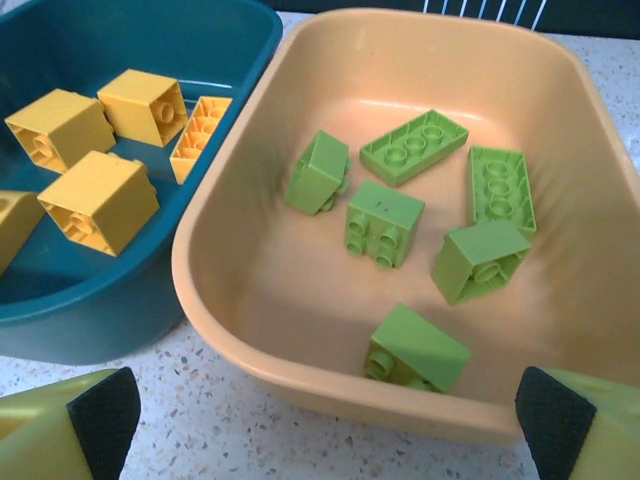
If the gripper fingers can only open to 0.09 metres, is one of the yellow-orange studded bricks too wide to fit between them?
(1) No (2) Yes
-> 1
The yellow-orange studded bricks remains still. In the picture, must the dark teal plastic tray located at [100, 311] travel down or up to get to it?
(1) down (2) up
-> 2
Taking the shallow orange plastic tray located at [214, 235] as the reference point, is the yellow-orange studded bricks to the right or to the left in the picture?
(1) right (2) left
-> 2
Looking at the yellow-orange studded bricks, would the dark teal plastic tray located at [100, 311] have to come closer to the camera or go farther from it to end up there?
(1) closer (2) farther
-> 2
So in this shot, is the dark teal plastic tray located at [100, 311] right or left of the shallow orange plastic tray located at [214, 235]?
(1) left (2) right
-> 1
